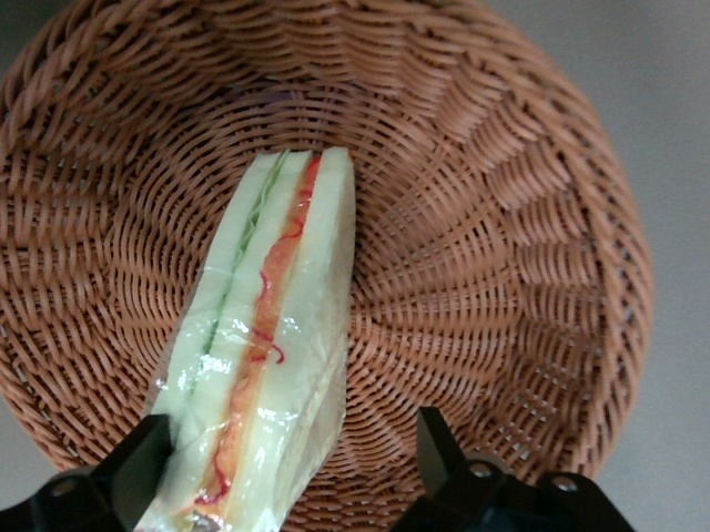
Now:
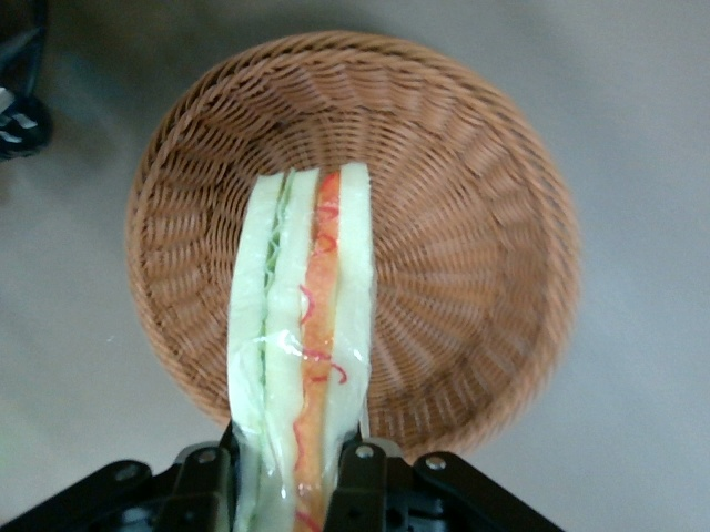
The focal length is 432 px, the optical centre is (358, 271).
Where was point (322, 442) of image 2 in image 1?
moved
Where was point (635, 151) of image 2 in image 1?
out of view
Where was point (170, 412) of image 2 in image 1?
[43, 454]
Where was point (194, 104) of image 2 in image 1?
[79, 31]
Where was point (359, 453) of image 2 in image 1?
on the gripper
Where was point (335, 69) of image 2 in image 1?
[322, 13]
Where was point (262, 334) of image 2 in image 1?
moved
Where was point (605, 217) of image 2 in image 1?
[656, 287]
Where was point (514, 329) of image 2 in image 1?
[519, 424]
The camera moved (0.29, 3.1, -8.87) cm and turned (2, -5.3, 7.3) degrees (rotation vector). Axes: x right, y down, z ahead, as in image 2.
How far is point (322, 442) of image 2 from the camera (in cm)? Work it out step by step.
Match in image 1: it moved, so can't triangulate
Estimated depth ≈ 12.2 cm
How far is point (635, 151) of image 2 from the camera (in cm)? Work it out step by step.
Match in image 1: out of view, so can't triangulate
Estimated depth ≈ 27.4 cm
